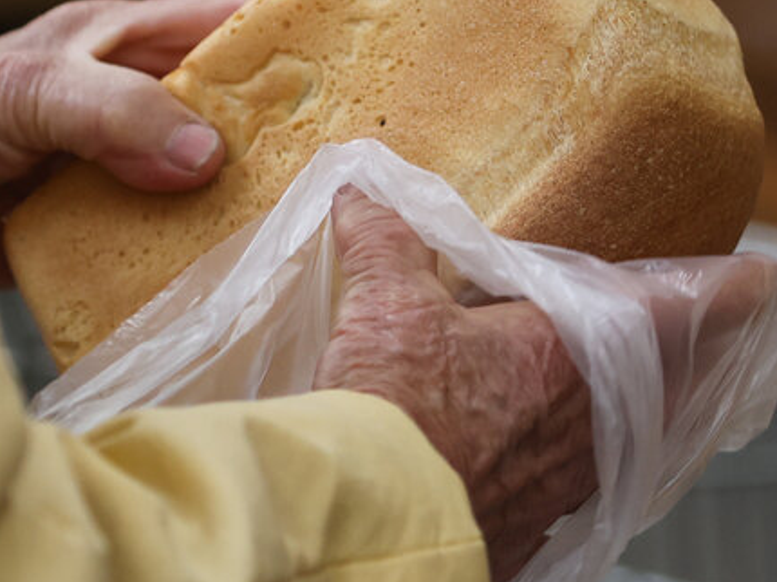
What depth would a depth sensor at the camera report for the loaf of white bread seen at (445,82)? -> 688mm
